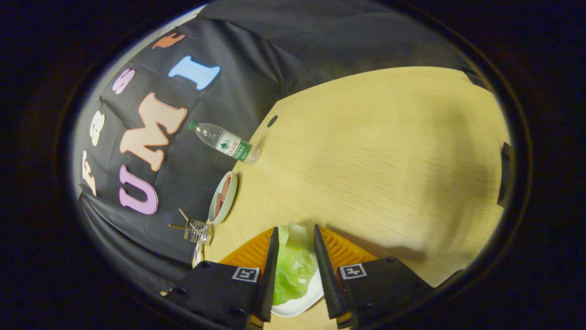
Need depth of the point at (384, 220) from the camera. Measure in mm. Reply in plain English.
In this image, the depth of the point at (384, 220) is roughly 116 millimetres.

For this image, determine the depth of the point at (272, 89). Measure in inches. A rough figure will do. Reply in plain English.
The distance between the lens and the point at (272, 89) is 28 inches.

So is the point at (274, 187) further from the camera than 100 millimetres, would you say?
yes

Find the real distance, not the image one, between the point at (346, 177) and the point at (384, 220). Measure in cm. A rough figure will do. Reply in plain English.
The estimated distance from the point at (384, 220) to the point at (346, 177) is 7 centimetres.

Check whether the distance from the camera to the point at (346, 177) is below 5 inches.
no

